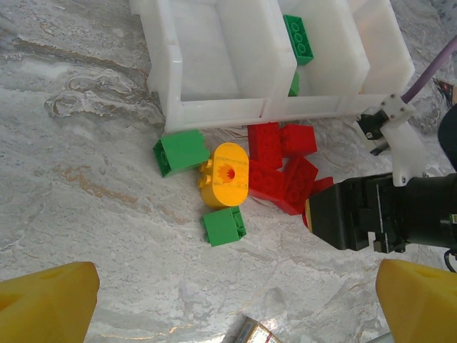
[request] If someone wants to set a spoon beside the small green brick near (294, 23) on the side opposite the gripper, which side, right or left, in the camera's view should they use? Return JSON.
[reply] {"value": "right"}
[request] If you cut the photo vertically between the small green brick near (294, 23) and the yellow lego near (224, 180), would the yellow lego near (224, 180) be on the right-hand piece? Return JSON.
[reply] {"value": "no"}
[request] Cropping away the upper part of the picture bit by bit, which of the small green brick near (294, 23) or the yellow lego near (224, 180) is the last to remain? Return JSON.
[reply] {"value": "the yellow lego"}
